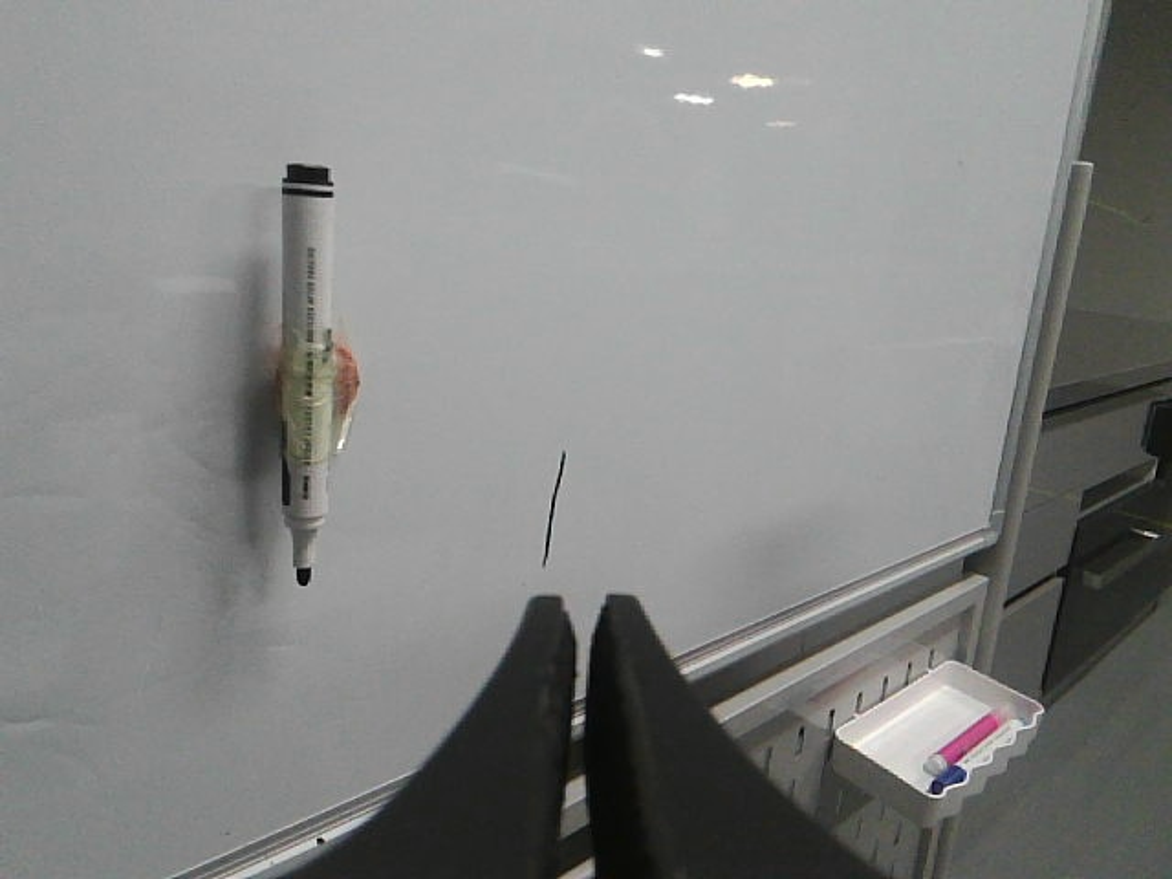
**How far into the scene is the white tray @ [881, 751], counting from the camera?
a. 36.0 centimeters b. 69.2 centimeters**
b

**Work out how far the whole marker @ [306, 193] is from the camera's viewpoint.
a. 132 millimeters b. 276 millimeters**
b

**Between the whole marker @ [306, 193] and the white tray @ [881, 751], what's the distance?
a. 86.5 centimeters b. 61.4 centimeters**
b

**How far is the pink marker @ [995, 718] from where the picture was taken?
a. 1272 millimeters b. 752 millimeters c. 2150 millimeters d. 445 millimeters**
b

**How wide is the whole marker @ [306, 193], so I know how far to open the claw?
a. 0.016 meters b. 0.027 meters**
a

